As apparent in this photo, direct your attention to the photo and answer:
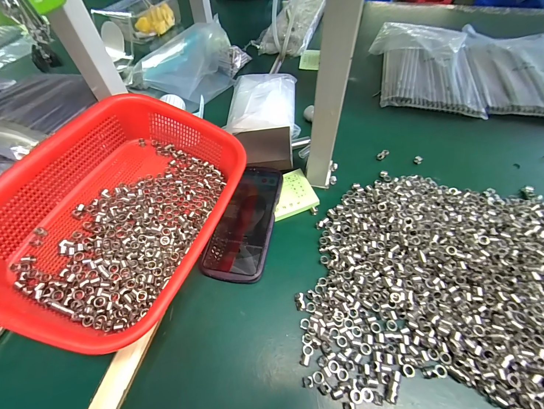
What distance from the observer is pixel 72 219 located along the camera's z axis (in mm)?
317

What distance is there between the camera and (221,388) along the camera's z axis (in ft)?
0.857

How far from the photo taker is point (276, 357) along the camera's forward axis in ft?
0.876

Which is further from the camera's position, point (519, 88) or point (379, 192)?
point (519, 88)

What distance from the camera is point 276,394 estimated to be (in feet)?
0.829

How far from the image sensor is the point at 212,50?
1.919 ft

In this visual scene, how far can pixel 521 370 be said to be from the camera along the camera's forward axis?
0.784 feet

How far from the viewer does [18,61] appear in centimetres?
75.1

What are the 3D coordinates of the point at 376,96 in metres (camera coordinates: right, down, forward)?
(0.214, -0.221, 0.533)

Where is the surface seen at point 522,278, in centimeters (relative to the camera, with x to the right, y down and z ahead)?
(26.6, 7.8, 27.6)

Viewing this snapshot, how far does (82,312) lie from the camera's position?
26.6cm

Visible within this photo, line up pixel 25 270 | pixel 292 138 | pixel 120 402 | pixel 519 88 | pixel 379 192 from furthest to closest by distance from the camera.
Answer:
pixel 519 88
pixel 292 138
pixel 379 192
pixel 25 270
pixel 120 402

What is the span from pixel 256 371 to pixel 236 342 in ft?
0.113

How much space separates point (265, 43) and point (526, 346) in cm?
70.7

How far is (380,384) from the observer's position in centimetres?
24.2

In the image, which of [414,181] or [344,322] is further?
[414,181]

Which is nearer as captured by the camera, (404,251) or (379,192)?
(404,251)

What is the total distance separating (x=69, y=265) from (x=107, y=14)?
0.761 m

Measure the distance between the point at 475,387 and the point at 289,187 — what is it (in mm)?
291

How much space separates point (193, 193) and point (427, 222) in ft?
1.020

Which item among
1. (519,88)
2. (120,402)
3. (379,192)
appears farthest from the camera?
(519,88)

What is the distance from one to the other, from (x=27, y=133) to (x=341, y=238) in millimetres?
387

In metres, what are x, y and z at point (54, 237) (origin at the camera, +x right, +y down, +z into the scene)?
(-0.254, 0.039, 0.303)
